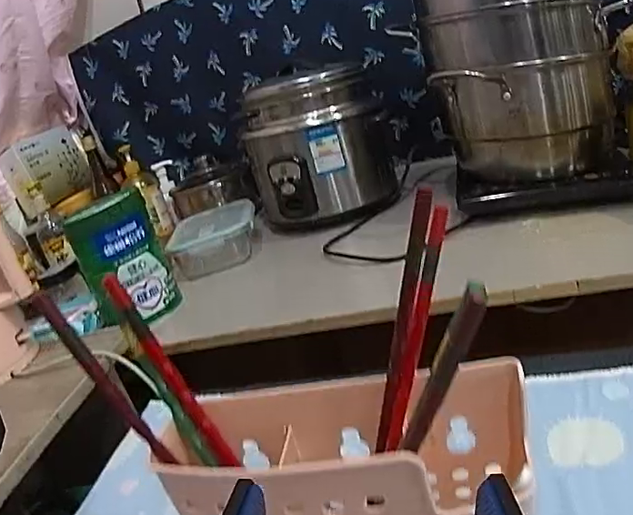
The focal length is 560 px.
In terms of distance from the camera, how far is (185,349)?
70.7 cm

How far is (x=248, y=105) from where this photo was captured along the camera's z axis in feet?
3.019

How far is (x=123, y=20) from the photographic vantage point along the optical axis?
1261 millimetres

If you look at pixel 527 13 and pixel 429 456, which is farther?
pixel 527 13

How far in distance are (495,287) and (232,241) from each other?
441 millimetres

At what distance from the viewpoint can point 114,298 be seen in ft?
0.936

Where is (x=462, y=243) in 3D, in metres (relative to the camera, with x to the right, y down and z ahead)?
(0.193, -0.021, 0.737)

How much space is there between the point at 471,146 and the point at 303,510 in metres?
0.665

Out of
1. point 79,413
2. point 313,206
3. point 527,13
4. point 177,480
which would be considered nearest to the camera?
point 177,480

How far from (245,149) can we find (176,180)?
0.394m

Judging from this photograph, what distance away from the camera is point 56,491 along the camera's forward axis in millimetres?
682

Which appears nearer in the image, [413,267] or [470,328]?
[470,328]

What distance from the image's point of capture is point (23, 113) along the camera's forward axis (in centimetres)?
111.0

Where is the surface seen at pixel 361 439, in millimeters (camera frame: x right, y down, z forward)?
(24, 98, 294)

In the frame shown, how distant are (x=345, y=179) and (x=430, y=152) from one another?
0.335m

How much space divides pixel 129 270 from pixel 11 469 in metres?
0.338

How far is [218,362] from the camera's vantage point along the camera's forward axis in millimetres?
742

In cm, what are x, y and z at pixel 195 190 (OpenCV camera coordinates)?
(-24.6, -14.0, 112.7)

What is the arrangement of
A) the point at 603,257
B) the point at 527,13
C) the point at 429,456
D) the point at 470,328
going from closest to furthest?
the point at 470,328 < the point at 429,456 < the point at 603,257 < the point at 527,13

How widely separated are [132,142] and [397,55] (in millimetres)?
649

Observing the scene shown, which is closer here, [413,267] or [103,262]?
[413,267]

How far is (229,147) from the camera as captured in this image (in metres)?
1.270

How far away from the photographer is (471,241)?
2.412ft
